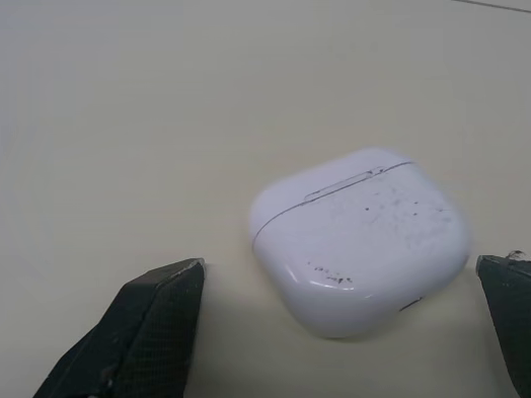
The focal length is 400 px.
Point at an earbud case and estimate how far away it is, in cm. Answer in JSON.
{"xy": [359, 240], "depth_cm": 9.0}
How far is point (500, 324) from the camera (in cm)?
8.5
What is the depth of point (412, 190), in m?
0.099
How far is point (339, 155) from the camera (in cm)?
12.4
